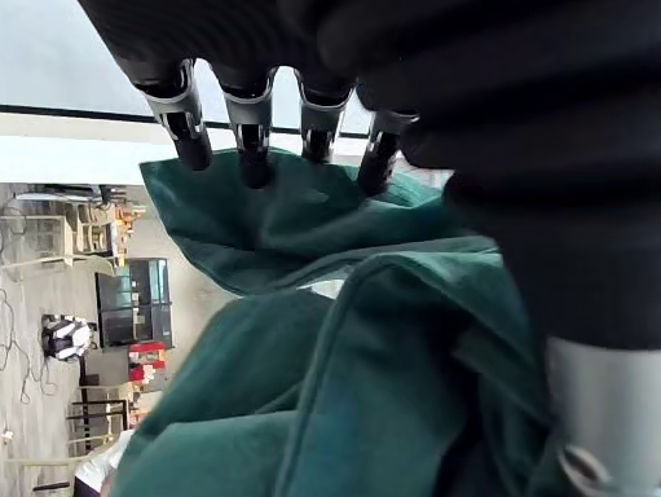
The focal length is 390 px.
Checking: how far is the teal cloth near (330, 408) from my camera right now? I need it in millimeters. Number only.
92
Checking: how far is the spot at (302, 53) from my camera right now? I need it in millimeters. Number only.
83
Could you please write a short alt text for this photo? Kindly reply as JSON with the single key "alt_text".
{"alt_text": "A black robotic hand over dark green fabric, with a cluttered room seen sideways in the background"}
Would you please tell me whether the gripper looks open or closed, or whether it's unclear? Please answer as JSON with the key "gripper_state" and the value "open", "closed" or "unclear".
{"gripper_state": "unclear"}
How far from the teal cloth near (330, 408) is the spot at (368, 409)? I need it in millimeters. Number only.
9
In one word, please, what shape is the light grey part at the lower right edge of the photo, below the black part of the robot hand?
Cylindrical
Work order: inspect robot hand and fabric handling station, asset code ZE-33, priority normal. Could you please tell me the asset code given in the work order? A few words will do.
Asset code ZE-33
